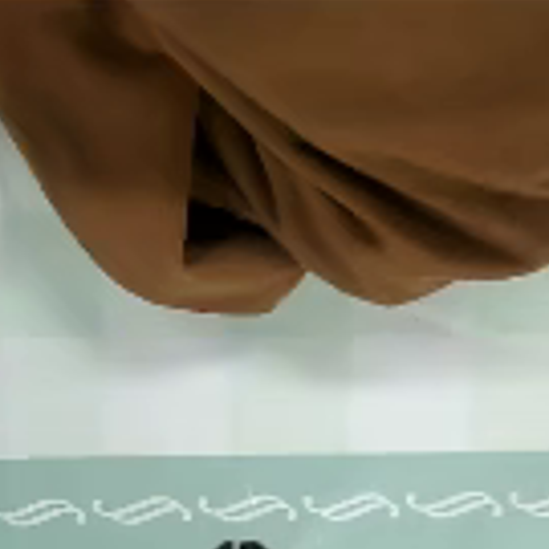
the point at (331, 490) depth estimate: 318 mm
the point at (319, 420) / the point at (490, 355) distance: 61 mm
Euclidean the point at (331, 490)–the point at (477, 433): 54 mm
